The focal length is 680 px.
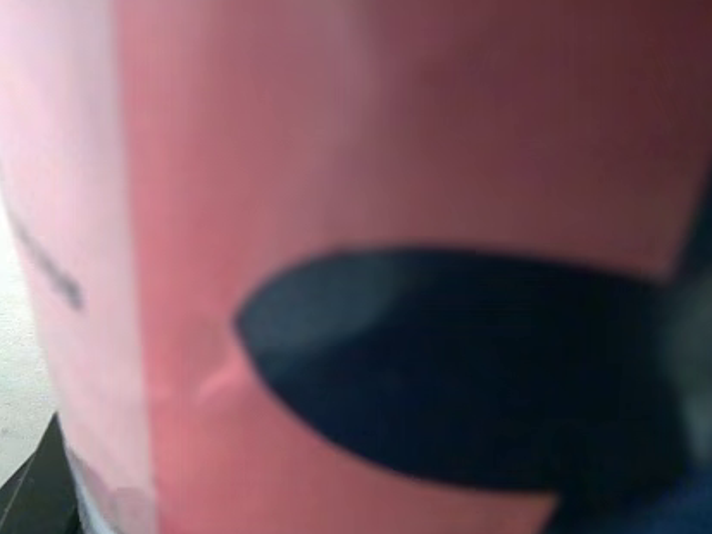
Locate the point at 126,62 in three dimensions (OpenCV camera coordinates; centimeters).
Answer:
(-1.6, -1.4, 4.6)

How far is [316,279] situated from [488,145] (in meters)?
0.014

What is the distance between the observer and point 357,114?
4.4 centimetres

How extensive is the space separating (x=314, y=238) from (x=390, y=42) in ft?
0.044

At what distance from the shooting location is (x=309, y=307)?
0.157 feet

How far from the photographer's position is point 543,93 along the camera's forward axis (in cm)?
4.4

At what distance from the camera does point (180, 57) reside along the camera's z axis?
1.78 inches

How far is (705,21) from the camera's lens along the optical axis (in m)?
0.044

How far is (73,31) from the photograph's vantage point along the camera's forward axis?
0.155 feet

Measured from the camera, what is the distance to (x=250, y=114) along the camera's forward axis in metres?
0.045

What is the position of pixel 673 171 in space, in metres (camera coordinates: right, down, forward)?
(0.021, -0.006, 0.046)

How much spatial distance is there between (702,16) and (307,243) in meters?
0.028

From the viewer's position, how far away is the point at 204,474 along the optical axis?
0.175 feet

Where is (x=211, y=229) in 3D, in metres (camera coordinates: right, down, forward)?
(-0.010, -0.003, 0.048)

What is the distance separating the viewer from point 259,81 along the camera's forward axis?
0.147 feet

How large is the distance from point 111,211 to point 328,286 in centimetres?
1.7
